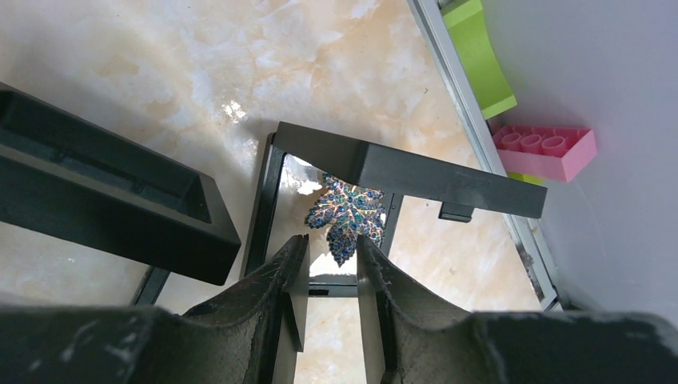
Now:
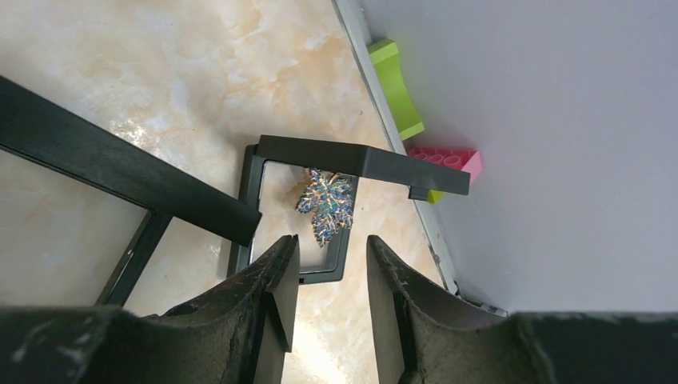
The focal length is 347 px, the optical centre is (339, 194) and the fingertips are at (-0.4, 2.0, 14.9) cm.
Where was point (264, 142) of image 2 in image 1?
[280, 131]
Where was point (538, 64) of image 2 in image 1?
out of view
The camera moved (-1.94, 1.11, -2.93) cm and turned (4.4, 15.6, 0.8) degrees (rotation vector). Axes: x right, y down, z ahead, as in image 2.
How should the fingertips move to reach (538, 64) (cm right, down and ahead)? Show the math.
Same point in image 1: out of view, so can't triangulate
Depth by eye ≈ 21.7 cm
Right of the camera ≈ 12.6 cm
Down from the camera ≈ -8.2 cm
From the fingertips = (right, down, depth) − fingertips = (12.6, -8.2, 21.7) − (-0.4, 2.0, 14.9) = (13.0, -10.2, 6.8) cm
Between the fingers? no
